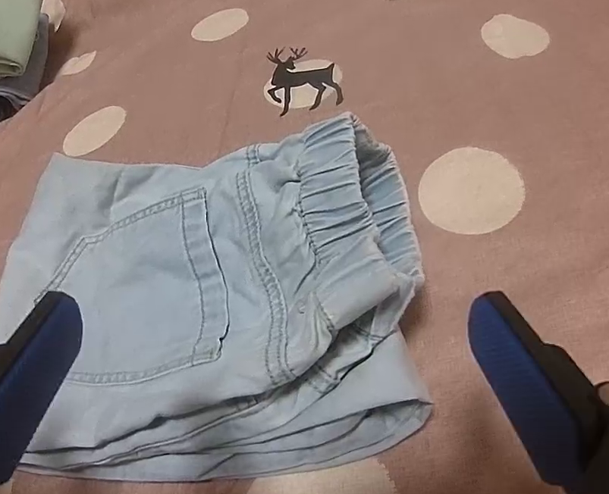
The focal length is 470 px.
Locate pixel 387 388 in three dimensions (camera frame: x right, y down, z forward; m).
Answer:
(0.033, 0.057, 0.177)

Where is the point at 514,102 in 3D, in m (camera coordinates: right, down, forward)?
(0.157, -0.101, 0.307)

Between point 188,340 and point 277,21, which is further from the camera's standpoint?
point 277,21

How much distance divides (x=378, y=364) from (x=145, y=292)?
13.1 cm

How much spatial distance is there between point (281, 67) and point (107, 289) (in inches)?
10.17

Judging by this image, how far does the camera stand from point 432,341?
220 mm

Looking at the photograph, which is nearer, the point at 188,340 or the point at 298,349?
the point at 298,349

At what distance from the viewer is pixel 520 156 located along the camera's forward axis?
276 millimetres

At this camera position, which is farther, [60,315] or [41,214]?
[41,214]

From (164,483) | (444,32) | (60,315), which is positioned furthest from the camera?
(444,32)

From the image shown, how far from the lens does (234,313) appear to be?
8.98 inches

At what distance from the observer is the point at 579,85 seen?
0.303 meters

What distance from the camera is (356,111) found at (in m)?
0.338

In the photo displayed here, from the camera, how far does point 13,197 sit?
36.3cm

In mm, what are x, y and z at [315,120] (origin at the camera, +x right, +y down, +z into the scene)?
(8, -96, 344)

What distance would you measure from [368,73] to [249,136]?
11.4 cm

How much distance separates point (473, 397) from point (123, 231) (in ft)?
0.683

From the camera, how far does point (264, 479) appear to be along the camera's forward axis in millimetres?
192

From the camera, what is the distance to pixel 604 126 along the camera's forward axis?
272 millimetres

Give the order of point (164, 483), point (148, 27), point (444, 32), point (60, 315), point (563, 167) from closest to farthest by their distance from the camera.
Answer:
point (60, 315), point (164, 483), point (563, 167), point (444, 32), point (148, 27)

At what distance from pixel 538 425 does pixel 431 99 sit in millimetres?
291

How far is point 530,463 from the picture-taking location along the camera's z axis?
0.563ft

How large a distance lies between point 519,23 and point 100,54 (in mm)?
481
